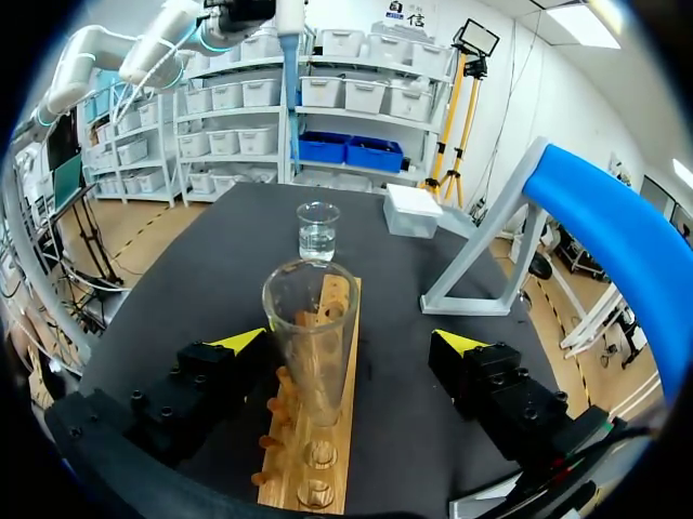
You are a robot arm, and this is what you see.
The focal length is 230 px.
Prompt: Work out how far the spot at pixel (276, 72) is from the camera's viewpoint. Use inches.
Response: approximately 61.4 inches

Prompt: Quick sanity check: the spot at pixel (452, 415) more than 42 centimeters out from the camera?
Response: no

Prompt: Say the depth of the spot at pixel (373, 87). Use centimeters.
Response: approximately 122.7 centimeters

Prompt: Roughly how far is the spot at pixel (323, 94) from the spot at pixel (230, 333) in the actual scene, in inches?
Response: approximately 63.7 inches

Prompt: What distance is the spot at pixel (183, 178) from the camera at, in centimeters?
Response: approximately 179.9 centimeters

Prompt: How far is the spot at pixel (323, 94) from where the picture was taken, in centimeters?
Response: approximately 132.0 centimeters

